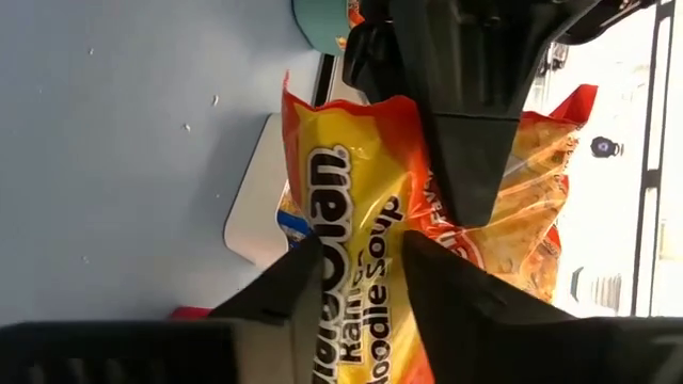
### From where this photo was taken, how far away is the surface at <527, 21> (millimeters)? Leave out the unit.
100

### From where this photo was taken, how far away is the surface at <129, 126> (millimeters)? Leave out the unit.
245

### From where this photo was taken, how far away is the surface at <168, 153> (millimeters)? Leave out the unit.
284

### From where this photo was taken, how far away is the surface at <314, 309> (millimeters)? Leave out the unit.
81

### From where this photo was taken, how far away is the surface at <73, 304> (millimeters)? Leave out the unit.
225

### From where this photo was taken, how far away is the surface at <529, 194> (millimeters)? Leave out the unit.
119

